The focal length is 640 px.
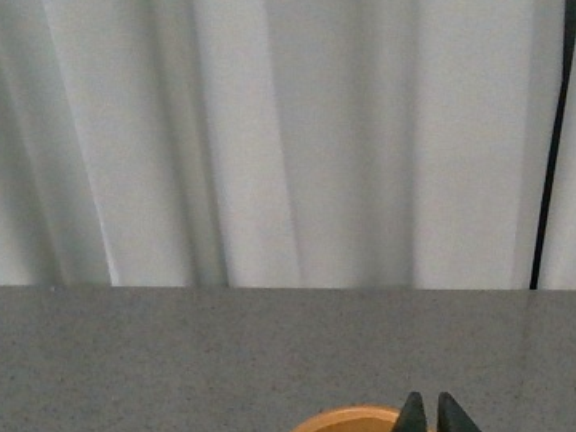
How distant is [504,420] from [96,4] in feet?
1.536

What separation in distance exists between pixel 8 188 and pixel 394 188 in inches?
15.43

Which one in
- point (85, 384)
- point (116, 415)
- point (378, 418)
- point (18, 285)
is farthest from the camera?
point (18, 285)

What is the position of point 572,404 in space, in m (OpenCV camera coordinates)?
(0.224, 0.149, 0.472)

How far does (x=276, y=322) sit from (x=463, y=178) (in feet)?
0.738

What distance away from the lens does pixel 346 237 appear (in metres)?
0.660

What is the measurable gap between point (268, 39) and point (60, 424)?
35.4 centimetres

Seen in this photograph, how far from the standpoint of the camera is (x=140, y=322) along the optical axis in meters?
0.636

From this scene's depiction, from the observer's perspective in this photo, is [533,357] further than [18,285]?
No

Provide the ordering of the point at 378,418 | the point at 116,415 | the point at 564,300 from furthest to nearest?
the point at 564,300 > the point at 116,415 > the point at 378,418

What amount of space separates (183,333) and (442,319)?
247 millimetres

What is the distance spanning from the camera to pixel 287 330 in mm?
599

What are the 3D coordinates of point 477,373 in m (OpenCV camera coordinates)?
(0.160, 0.133, 0.517)

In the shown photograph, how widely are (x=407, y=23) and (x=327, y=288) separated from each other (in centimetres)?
27.2

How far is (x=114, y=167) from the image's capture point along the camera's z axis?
62.9cm

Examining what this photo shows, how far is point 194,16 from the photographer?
0.580m

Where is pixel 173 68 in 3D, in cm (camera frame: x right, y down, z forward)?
(-10.4, -13.6, 61.8)

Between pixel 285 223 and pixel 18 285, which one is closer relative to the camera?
pixel 285 223

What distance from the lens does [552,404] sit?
18.67 inches

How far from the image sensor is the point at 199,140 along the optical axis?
2.144 feet

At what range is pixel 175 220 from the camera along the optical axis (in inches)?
26.33

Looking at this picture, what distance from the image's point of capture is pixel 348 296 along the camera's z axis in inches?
25.41

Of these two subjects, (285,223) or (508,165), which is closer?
(508,165)
